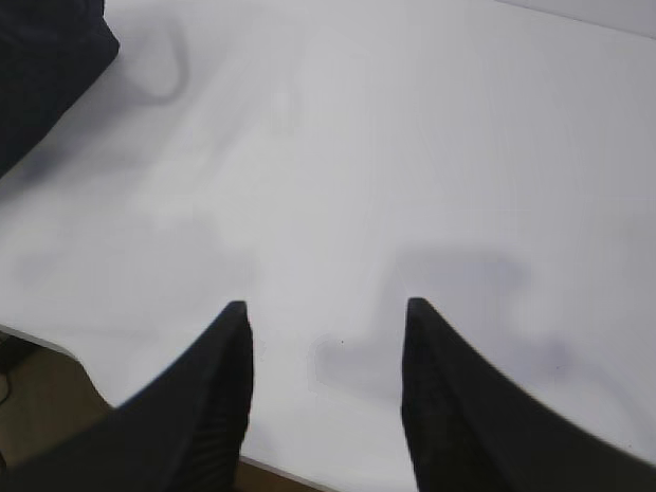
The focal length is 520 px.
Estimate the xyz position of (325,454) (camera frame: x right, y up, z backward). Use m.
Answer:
(-0.002, -0.128, -0.326)

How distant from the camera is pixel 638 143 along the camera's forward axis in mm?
502

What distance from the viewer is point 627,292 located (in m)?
0.41

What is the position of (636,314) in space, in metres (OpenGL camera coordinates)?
(0.232, -0.052, -0.396)

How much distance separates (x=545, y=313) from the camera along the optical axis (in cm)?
39.0

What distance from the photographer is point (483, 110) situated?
1.687ft

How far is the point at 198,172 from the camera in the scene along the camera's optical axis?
0.44 meters

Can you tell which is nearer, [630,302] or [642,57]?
[630,302]

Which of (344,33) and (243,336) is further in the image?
(344,33)

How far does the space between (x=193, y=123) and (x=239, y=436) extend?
41.4 cm

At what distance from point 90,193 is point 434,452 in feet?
1.31

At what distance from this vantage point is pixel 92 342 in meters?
0.35

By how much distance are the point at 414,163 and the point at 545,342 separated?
7.36 inches

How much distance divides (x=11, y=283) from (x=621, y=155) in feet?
1.73

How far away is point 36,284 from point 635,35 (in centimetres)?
67.2

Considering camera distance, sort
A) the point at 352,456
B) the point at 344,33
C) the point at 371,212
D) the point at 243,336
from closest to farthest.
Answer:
the point at 243,336 → the point at 352,456 → the point at 371,212 → the point at 344,33

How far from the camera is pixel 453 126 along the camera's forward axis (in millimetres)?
499

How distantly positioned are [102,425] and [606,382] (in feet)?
1.23

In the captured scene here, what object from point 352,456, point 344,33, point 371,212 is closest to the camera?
point 352,456

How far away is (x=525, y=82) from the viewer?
54.2 cm

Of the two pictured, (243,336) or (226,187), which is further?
(226,187)

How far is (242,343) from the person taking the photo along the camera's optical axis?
10.2 centimetres

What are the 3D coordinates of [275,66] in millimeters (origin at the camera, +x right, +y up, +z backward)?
(-54, 186, -531)
